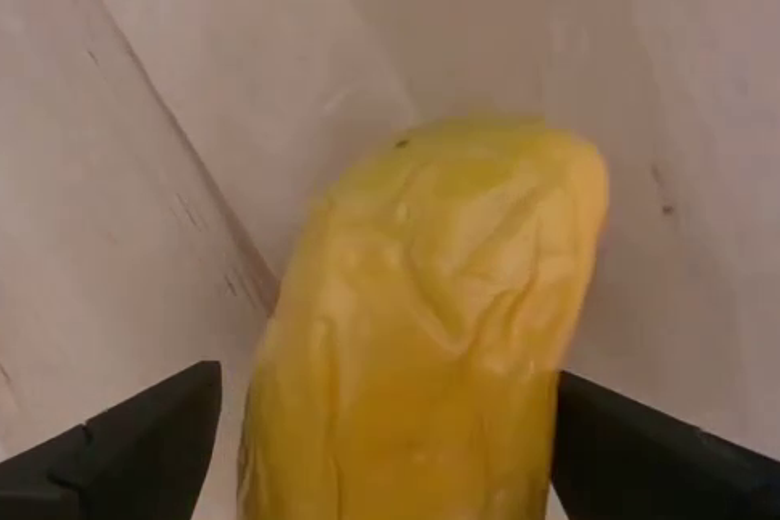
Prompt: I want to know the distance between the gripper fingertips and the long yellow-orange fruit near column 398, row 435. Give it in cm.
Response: 2.9 centimetres

